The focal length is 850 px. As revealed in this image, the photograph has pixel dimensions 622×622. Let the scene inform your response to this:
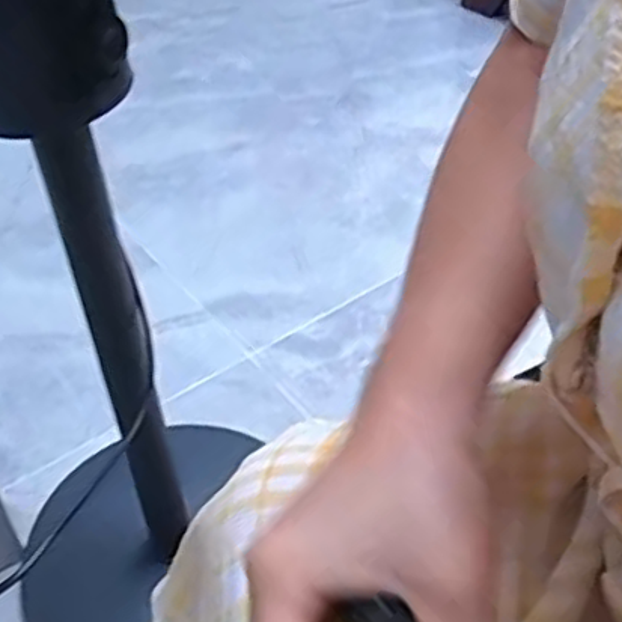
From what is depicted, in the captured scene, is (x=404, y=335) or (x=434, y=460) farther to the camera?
(x=404, y=335)

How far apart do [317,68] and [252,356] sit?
0.705 m

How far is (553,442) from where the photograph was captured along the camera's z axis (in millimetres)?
422

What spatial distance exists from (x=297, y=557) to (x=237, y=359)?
707 mm

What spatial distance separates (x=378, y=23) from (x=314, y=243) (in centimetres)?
64.0

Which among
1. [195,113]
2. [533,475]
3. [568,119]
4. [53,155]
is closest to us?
[568,119]

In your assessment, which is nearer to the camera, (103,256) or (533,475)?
(533,475)

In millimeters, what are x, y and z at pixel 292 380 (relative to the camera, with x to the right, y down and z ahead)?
(-22, 76, 965)

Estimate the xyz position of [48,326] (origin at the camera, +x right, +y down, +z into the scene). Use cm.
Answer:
(-32.3, 2.0, 103.0)

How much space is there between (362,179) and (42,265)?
1.512ft

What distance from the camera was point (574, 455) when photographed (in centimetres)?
41.4

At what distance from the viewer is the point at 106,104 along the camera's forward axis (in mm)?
451

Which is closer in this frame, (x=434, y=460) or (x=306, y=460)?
(x=434, y=460)

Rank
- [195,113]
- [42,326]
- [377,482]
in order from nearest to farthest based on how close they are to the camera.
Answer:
[377,482] → [42,326] → [195,113]

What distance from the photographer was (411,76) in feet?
4.636

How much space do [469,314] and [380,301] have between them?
0.712 metres

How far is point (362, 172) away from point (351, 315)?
0.289 metres

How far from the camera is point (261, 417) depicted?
930 millimetres

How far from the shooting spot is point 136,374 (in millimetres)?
604

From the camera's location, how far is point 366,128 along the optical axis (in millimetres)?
1305

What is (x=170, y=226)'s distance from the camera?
115.2 centimetres

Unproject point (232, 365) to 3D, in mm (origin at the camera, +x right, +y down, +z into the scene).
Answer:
(-90, 61, 980)

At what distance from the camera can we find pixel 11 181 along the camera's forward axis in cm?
127.7
